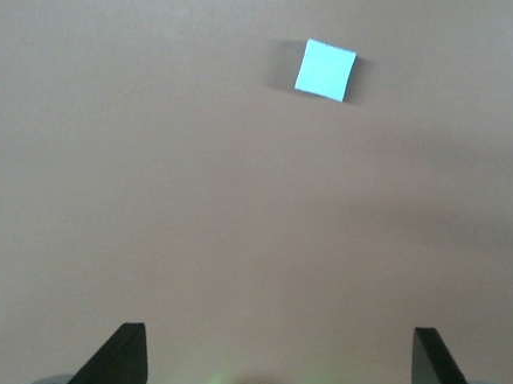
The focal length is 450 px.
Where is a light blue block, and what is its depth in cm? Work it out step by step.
Position in the image: (326, 63)
Opposite edges: (318, 95), (332, 46)
Size in pixels = √((332 - 318)² + (95 - 46)²) = 51 px
Real size ≈ 5.9 cm
Distance = focal length · real size / size in pixels = 450 · 5.9 / 51 = 52.1 cm
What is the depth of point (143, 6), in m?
0.581
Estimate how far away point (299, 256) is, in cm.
66.5
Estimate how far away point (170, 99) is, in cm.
61.1
